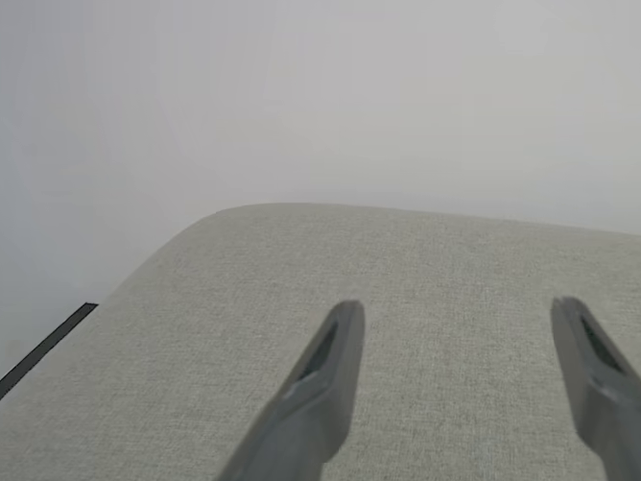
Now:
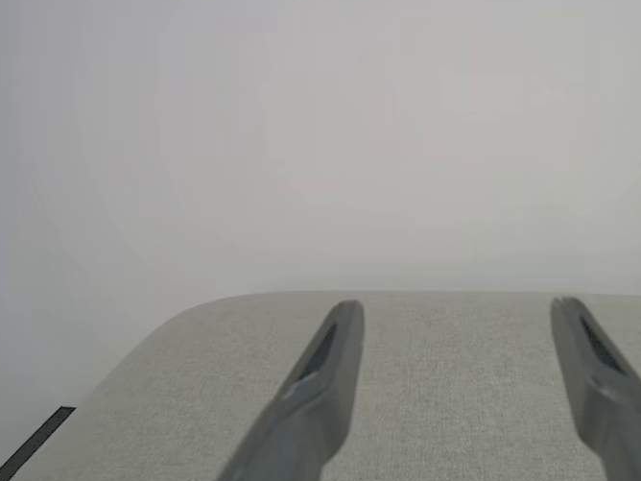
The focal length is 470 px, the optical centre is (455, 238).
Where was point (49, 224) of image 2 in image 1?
[74, 111]
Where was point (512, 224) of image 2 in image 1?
[561, 155]
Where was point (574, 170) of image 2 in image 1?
[636, 102]
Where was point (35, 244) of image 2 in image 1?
[59, 131]
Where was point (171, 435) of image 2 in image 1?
[202, 334]
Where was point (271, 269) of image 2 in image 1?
[302, 180]
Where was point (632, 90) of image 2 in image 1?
out of view
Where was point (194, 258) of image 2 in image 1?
[223, 161]
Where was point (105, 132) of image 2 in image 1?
[135, 14]
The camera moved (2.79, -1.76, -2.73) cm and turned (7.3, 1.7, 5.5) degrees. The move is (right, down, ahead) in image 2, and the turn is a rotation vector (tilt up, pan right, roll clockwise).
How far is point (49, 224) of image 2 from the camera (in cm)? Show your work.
In image 1: (74, 111)
Lens distortion: too large to triangulate
Depth by eye ≈ 52.9 cm
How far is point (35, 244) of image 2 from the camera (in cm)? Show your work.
In image 1: (59, 131)
Lens distortion: too large to triangulate
Depth by eye ≈ 53.6 cm
